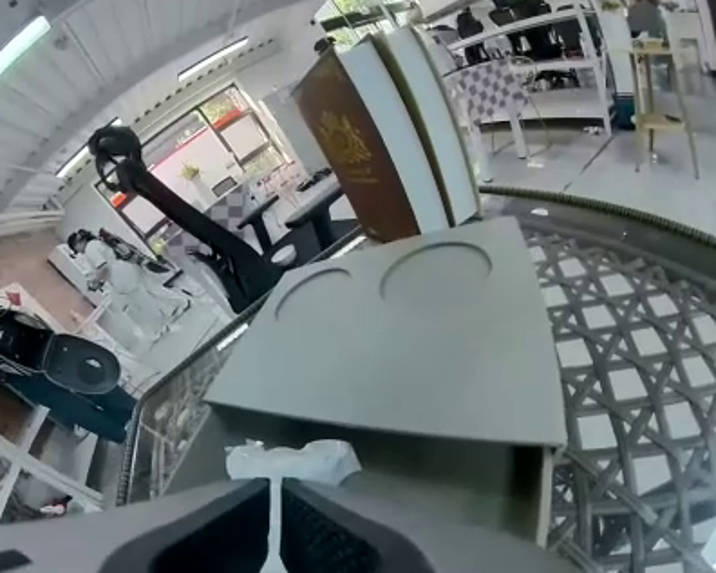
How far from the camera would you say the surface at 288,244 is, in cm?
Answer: Roughly 113.0 centimetres from the viewpoint.
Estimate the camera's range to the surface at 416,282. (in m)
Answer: Looks like 0.204 metres.
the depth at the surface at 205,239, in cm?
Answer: 69.1 centimetres.
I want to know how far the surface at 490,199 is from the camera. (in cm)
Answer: Its depth is about 36.8 centimetres.
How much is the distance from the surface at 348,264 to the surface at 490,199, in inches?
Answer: It comes to 9.2 inches.
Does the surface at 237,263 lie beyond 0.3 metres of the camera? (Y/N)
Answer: Y
